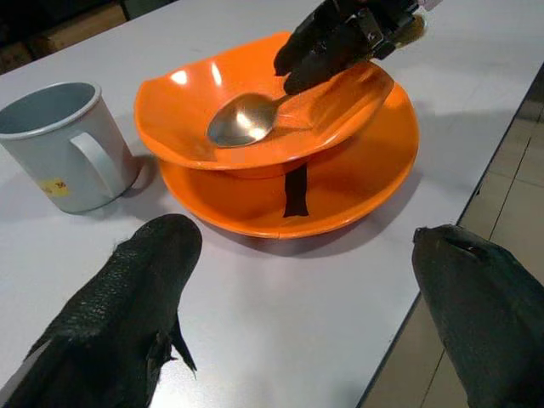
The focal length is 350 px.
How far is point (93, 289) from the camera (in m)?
0.063
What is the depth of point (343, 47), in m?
0.229
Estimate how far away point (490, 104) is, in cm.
30.5
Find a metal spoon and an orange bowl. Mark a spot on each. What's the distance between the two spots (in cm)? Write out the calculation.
Metal spoon: at (246, 119), depth: about 28.7 cm
Orange bowl: at (176, 106), depth: about 28.9 cm
Difference in the image plane: about 6.0 cm
Depth difference = 28.9 - 28.7 = 0.2 cm
Total distance = sqrt(difference in the image plane^2 + depth difference^2) = sqrt(6.0^2 + 0.2^2) = 6.0 cm
